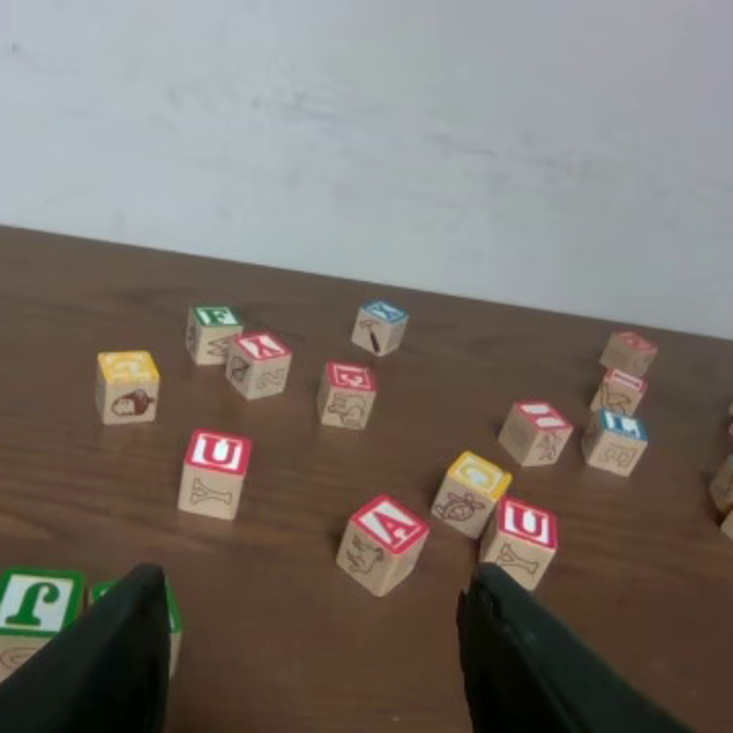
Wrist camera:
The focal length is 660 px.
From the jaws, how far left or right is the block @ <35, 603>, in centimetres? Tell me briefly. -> About 9.9 cm to the left, I think.
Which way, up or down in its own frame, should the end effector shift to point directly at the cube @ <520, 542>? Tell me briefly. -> Move the gripper down.
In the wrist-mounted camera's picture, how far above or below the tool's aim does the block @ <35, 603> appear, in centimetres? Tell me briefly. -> It's 11.1 cm down.
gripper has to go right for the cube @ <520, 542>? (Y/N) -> Y
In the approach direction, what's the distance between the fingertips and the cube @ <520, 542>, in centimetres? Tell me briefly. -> Around 18.5 cm to go.
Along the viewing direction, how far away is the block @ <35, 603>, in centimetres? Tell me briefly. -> Estimated at 24.0 cm.
